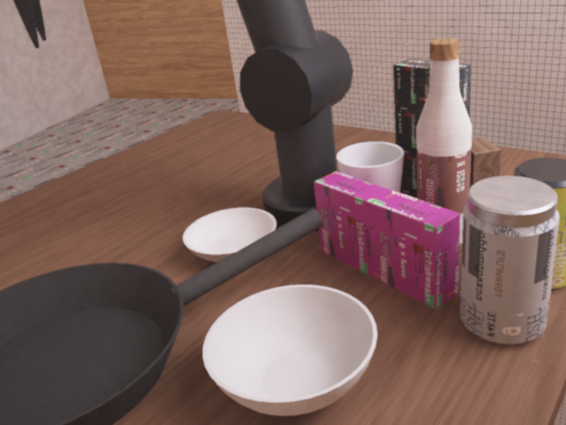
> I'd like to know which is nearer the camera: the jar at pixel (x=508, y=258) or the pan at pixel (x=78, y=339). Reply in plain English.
The jar, it seems.
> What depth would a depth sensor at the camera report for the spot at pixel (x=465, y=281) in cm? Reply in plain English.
Close to 49 cm.
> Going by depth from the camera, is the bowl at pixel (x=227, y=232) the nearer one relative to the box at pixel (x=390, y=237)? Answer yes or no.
No.
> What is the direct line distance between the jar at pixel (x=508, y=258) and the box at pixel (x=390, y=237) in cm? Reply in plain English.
Best guess: 14 cm.
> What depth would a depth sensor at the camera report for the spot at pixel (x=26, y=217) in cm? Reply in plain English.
That's 87 cm.
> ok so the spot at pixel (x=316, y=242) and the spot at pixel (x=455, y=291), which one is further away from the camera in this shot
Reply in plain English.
The spot at pixel (x=316, y=242) is the farther one.
